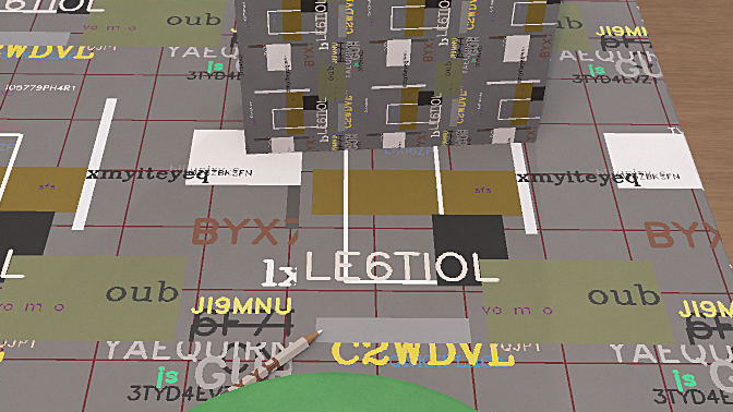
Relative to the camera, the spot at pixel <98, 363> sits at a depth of 22 inches.
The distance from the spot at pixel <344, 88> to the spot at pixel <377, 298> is 6 inches.
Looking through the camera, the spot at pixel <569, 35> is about 31 inches away.
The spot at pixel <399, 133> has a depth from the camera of 27 inches.
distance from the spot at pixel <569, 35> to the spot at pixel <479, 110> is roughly 6 inches
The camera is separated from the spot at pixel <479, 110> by 27 inches.
